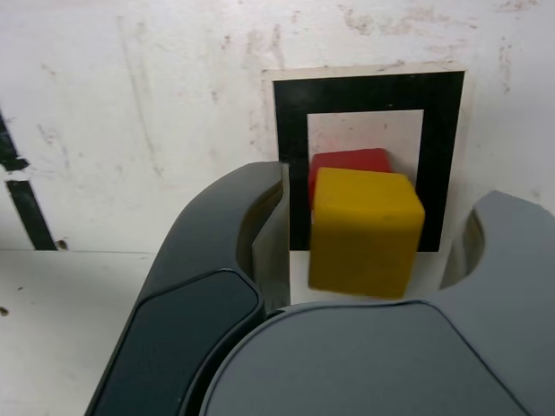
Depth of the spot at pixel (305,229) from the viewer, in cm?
22.4 centimeters, roughly.
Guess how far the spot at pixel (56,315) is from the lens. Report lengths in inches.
It's roughly 11.4 inches from the lens.
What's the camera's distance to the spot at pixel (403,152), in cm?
Its depth is about 19.4 centimeters.
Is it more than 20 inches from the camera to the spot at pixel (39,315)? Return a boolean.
False
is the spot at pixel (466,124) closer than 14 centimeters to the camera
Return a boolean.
False
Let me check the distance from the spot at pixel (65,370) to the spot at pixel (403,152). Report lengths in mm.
Around 346 millimeters.
